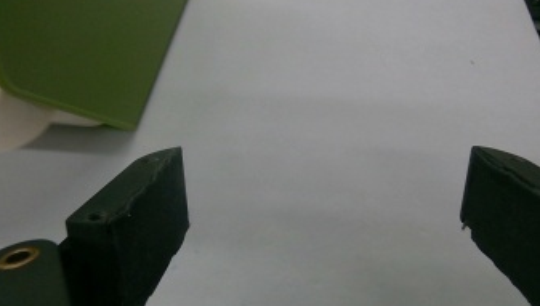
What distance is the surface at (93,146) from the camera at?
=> Close to 174mm.
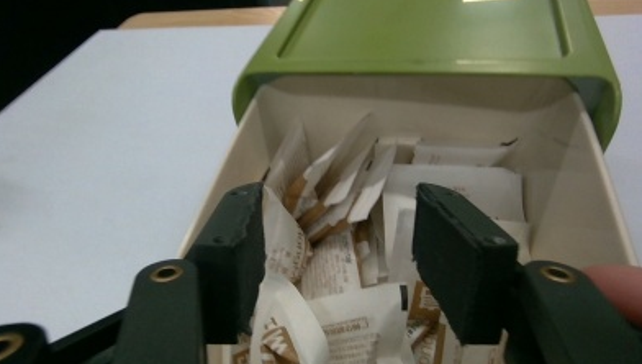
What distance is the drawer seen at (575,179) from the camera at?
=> Close to 128mm.
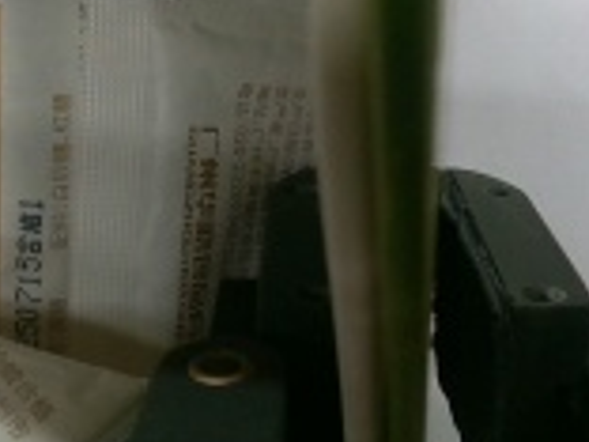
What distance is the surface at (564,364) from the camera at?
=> Close to 74mm.
